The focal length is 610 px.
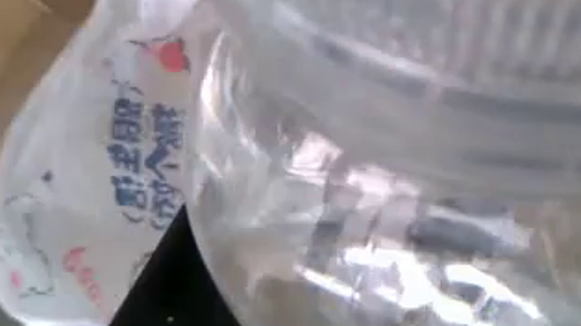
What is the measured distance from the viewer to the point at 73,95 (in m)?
0.428

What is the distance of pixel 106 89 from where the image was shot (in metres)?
0.446

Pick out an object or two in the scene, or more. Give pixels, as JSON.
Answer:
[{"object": "bottle", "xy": [476, 191]}]

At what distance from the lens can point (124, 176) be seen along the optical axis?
1.512 feet

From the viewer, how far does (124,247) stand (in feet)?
1.459

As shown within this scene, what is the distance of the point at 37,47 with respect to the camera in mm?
781

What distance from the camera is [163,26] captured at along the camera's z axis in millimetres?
444

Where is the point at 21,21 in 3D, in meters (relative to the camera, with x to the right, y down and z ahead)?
(-0.337, -0.180, 0.816)

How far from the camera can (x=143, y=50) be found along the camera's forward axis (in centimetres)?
44.9

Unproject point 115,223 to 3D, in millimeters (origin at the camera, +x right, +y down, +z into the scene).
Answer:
(-121, 42, 447)

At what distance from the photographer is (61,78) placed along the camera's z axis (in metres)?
0.423
